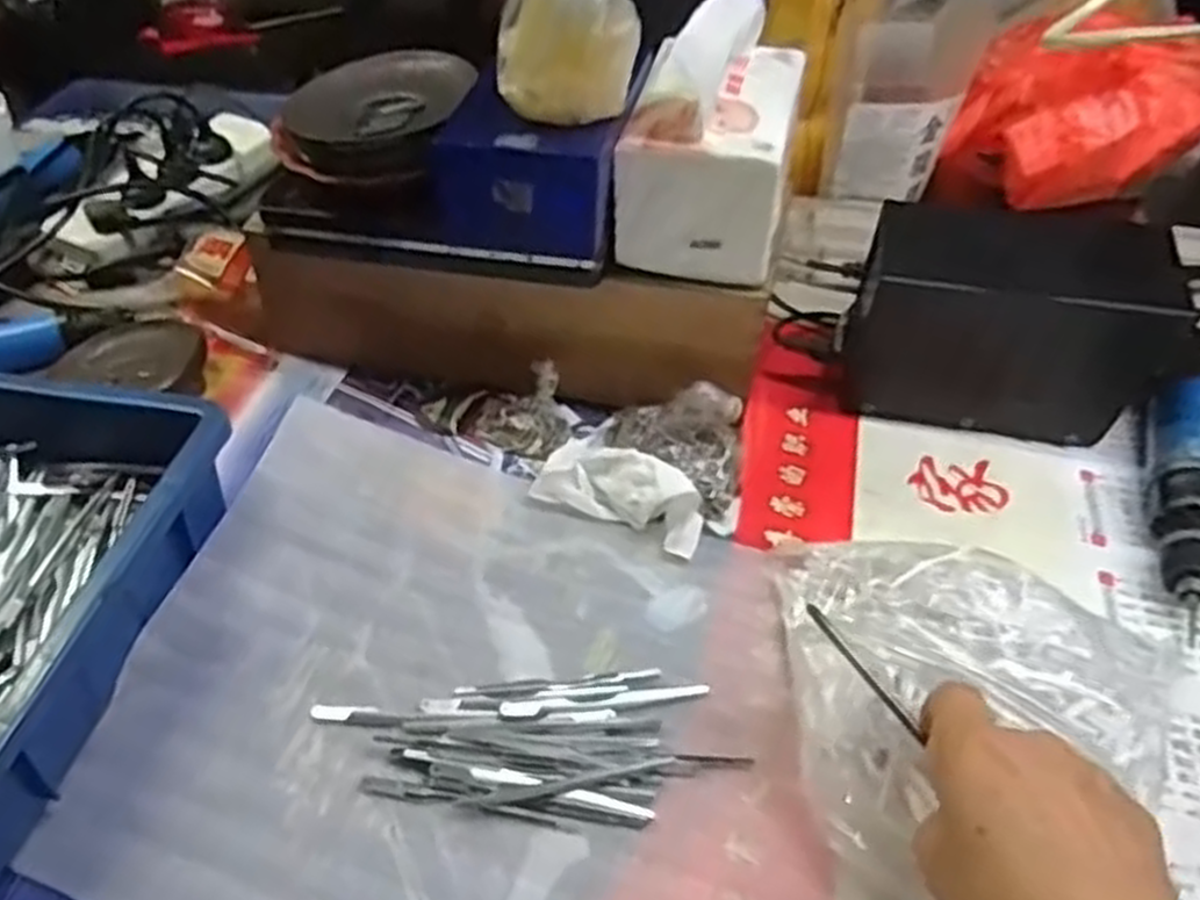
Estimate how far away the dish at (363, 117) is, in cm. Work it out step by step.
Endpoints: (272, 127), (456, 111)
Physical size ≈ 11.2 cm
Apparent size = sqrt((456 - 272)^2 + (127 - 111)^2) = 185 px
Focal length ≈ 930 px
Distance = focal length * physical size / apparent size = 930 * 11.2 / 185 = 56.3 cm
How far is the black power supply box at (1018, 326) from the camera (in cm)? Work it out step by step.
Endpoints: (846, 321), (1195, 319)
Physical size ≈ 21.2 cm
Apparent size = sqrt((1195 - 846)^2 + (321 - 319)^2) = 349 px
Distance = focal length * physical size / apparent size = 930 * 21.2 / 349 = 56.5 cm
